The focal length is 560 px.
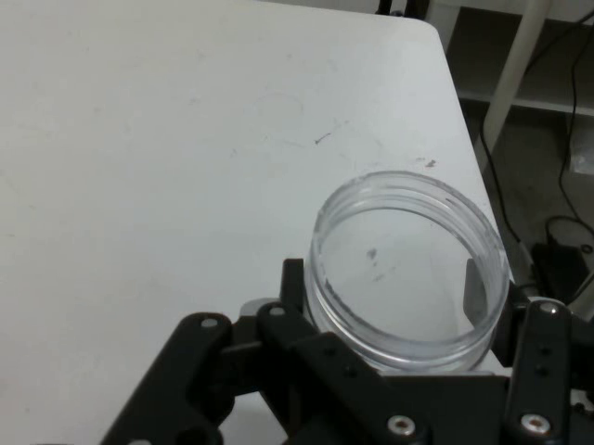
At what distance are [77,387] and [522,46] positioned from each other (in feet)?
3.30

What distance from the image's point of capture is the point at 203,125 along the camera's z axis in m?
0.51

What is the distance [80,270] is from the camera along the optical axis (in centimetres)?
38.5

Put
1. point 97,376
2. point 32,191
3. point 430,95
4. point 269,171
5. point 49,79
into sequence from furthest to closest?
point 430,95 → point 49,79 → point 269,171 → point 32,191 → point 97,376

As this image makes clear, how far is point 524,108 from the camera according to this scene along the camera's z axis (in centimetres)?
154.9

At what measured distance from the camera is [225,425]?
12.77 inches

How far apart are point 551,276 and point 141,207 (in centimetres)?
92.5

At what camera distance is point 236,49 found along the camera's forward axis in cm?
60.7

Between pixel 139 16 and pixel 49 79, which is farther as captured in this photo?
pixel 139 16

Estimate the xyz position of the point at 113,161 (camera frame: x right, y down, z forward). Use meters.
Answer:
(-0.152, -0.050, 0.464)

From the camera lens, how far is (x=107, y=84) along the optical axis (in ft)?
1.76

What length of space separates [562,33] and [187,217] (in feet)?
3.17

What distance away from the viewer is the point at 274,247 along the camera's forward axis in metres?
0.42

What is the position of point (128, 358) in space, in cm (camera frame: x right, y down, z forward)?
(-10.3, 8.3, 34.4)

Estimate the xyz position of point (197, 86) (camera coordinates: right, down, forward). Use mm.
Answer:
(-99, -133, 551)

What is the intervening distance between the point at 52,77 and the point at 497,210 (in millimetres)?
1002

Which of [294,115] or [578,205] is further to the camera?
[578,205]

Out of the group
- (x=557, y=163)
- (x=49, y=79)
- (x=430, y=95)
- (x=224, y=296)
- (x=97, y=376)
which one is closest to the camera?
(x=97, y=376)

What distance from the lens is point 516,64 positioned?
1082 mm

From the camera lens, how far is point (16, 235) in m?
0.40

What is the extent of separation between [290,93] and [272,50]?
0.08m

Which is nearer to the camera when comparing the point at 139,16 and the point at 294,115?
the point at 294,115

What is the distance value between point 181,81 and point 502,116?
816 millimetres
